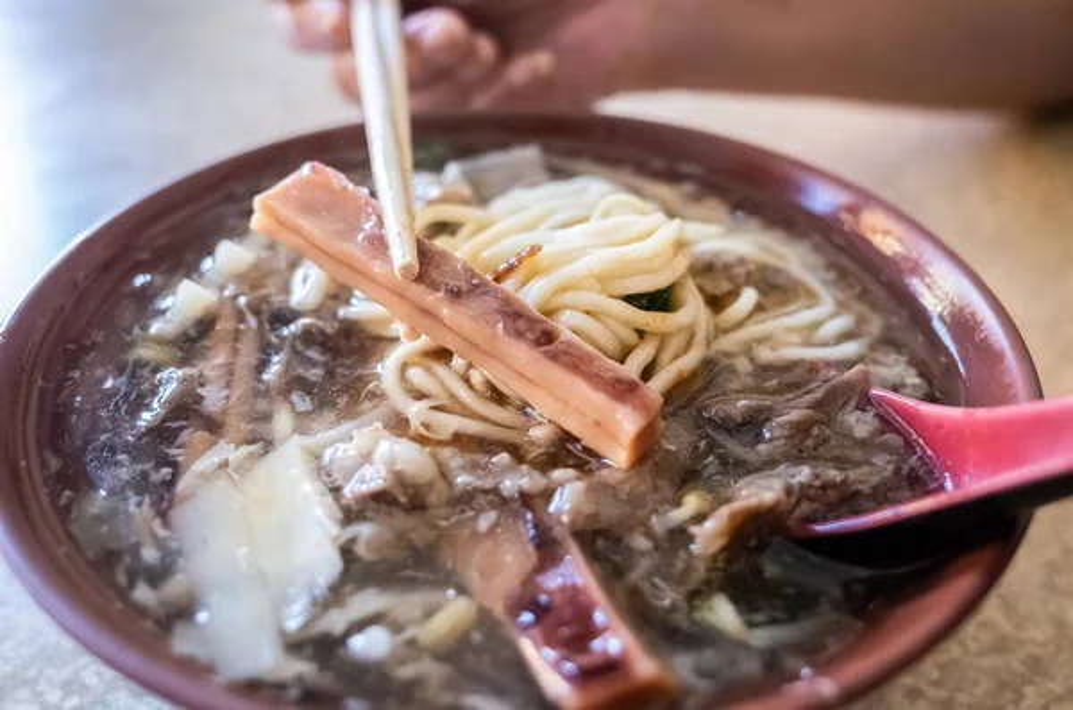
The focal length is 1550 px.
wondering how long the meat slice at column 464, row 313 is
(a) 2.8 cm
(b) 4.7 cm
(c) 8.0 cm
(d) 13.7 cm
c
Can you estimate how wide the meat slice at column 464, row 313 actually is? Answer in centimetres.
1.4 cm
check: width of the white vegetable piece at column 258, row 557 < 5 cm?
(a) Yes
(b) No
a
